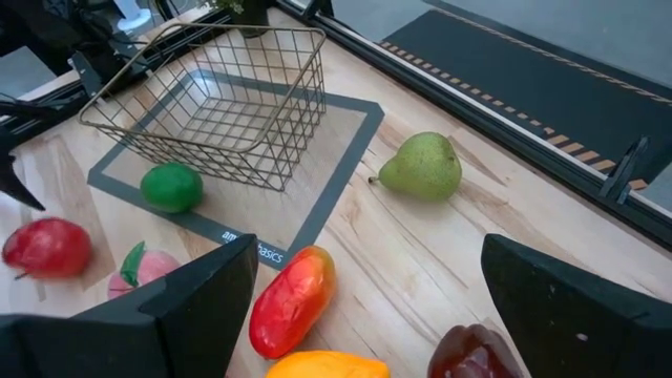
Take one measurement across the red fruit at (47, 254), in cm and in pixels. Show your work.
Real size ≈ 6.9 cm
Edge pixels: (47, 218), (47, 277)
Apparent size = 277 - 218 = 59 px
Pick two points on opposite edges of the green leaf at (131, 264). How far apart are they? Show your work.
Real size ≈ 3.7 cm
Edge pixels: (128, 283), (135, 246)
Apparent size = √((135 - 128)² + (283 - 246)²) = 38 px
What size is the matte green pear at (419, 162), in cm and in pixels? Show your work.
Real size ≈ 7.7 cm
Edge pixels: (395, 155), (461, 175)
Apparent size = √((461 - 395)² + (175 - 155)²) = 69 px
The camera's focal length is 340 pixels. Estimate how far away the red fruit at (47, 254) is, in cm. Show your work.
Depth = focal length · real size / apparent size = 340 · 6.9 / 59 = 39.8 cm
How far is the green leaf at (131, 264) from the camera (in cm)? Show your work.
Depth = focal length · real size / apparent size = 340 · 3.7 / 38 = 33.1 cm
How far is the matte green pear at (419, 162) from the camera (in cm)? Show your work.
Depth = focal length · real size / apparent size = 340 · 7.7 / 69 = 37.9 cm
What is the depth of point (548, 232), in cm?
37.3
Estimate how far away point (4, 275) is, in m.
0.47
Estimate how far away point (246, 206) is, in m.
0.46
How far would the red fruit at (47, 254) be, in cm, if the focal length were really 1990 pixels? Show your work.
Depth = focal length · real size / apparent size = 1990 · 6.9 / 59 = 232.7 cm
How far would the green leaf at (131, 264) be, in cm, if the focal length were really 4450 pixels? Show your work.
Depth = focal length · real size / apparent size = 4450 · 3.7 / 38 = 433.3 cm
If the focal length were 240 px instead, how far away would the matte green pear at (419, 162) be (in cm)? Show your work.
Depth = focal length · real size / apparent size = 240 · 7.7 / 69 = 26.8 cm
